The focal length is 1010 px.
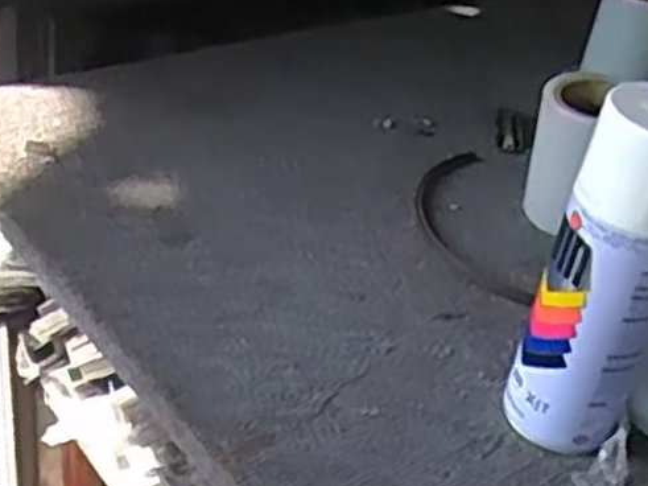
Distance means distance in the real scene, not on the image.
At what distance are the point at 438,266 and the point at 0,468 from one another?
0.544 m

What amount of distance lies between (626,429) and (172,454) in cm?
32.1

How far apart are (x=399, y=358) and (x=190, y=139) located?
28.0 cm

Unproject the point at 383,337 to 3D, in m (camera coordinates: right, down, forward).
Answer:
(0.037, 0.059, 0.635)

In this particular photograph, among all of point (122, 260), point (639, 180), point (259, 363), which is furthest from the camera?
point (122, 260)

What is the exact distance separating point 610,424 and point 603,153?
16.3cm

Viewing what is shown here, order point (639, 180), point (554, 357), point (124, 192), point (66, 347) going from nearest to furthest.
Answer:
point (639, 180), point (554, 357), point (124, 192), point (66, 347)

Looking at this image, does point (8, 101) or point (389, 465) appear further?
point (8, 101)

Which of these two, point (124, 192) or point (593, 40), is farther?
point (593, 40)

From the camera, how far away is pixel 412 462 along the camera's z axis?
550 mm

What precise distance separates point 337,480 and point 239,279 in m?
0.177

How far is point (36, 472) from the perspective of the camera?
1025 mm

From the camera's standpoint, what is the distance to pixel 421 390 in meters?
0.602

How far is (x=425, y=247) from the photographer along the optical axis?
0.725 meters

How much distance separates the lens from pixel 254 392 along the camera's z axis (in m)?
0.578

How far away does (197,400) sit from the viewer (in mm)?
567

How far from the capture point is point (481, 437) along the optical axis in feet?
1.888

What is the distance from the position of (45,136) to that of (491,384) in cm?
39.7

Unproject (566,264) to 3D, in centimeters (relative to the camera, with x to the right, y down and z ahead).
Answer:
(12.5, 1.1, 52.3)

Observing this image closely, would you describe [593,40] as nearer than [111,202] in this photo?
No

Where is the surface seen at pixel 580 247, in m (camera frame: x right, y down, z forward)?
(0.129, 0.002, 0.512)

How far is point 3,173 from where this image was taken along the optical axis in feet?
2.390

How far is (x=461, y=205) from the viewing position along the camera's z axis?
77.7 centimetres
